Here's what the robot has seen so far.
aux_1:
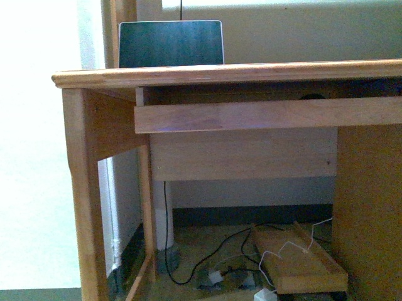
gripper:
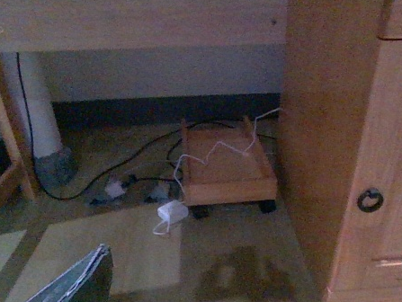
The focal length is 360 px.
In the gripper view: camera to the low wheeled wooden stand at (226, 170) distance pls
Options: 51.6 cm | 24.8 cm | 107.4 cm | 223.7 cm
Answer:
107.4 cm
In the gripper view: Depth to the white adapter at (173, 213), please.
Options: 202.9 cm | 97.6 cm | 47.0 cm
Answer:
97.6 cm
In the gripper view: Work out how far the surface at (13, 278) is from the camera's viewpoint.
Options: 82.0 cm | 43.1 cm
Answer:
82.0 cm
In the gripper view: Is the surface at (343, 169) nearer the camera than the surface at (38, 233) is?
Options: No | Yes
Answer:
Yes
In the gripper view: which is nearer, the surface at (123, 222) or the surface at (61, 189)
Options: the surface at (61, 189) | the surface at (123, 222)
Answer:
the surface at (123, 222)
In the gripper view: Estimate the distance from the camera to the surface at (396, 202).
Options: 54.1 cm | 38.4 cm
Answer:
54.1 cm
